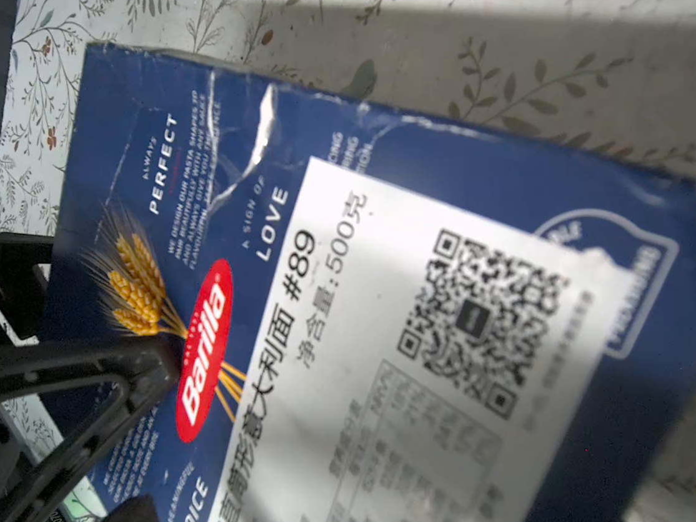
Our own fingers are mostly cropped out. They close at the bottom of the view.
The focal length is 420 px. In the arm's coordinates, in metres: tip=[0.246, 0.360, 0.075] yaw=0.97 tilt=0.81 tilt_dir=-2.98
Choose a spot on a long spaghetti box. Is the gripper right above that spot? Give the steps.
Long spaghetti box: at (443, 305)
Spot straight below the gripper: (357, 521)
Gap right in the picture ≈ 0.026 m
Gap up in the picture ≈ 0.045 m
Picture right, in the arm's axes = (cos(yaw), sin(yaw)) = (cos(0.97), sin(0.97)) = (0.565, 0.825)
Picture up, in the arm's axes = (-sin(yaw), cos(yaw)) = (-0.825, 0.565)
Move = gap right × picture right + gap up × picture up = 0.026 × (0.565, 0.825) + 0.045 × (-0.825, 0.565) = (-0.022, 0.047) m
Goal = tip + move = (0.246, 0.360) + (-0.022, 0.047) = (0.224, 0.407) m
Distance to move = √((-0.022)² + 0.047²) = 0.052 m
Lined up (within 0.02 m)? 0.052 ≥ 0.02, so no
